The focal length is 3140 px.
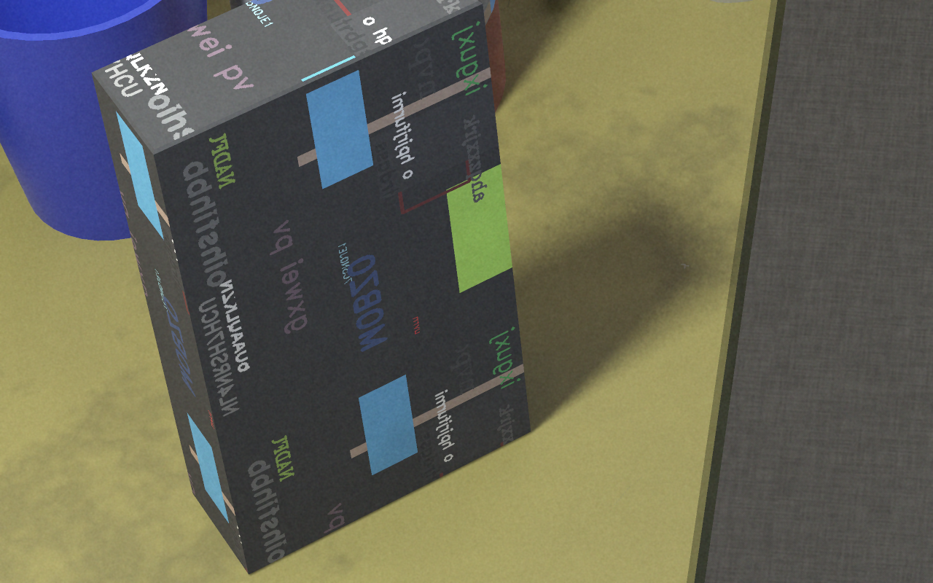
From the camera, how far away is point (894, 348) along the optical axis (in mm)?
1948

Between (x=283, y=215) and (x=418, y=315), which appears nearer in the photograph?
(x=283, y=215)

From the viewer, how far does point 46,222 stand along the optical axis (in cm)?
103.8

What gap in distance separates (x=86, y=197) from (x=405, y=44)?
0.716 ft

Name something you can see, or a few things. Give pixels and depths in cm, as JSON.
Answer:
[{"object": "box", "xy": [321, 255], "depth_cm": 85.9}]

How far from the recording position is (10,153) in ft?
3.322

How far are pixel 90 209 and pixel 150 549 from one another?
0.131 m

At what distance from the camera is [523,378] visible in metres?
0.940

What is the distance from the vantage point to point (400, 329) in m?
0.896

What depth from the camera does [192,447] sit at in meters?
0.924

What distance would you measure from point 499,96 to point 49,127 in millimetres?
160

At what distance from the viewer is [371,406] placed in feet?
2.989

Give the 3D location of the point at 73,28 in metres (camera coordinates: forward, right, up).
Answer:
(1.045, -0.131, 0.087)

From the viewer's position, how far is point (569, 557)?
92.6cm

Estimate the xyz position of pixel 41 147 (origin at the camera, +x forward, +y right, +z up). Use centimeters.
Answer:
(99.4, -13.4, 4.6)

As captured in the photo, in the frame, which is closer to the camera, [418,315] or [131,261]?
[418,315]

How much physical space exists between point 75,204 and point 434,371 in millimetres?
162

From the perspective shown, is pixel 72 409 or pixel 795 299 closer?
pixel 72 409
